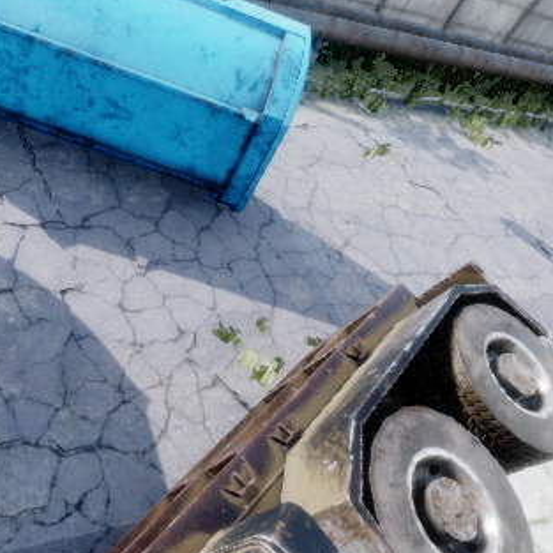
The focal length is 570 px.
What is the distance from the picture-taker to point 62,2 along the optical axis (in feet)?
21.7

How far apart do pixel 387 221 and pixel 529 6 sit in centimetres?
1356

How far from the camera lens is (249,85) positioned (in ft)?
24.1

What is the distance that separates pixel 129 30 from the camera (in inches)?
270

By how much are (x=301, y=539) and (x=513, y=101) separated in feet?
62.1

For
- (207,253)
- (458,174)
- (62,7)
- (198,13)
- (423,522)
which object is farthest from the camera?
(458,174)

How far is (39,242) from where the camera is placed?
6.98 meters

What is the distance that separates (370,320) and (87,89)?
4.81m

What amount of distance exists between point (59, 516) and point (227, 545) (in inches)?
115

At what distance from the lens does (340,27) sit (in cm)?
1388

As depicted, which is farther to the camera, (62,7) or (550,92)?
(550,92)

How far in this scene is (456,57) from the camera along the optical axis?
639 inches

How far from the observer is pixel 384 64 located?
55.6ft

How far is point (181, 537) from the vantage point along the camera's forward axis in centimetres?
320

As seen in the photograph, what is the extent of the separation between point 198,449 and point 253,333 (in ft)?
6.37

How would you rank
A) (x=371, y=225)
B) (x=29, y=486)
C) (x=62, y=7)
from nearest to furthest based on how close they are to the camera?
(x=29, y=486) < (x=62, y=7) < (x=371, y=225)

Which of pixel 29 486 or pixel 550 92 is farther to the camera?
pixel 550 92

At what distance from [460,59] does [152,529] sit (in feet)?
51.8

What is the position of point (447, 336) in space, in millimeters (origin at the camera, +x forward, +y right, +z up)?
(4676, 1286, -460)

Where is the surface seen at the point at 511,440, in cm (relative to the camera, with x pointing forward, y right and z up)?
(436, 162, -116)

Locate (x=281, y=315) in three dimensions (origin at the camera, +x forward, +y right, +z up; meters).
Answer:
(8.11, 0.02, -0.54)

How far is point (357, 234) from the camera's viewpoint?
10332mm

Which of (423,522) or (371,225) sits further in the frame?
(371,225)
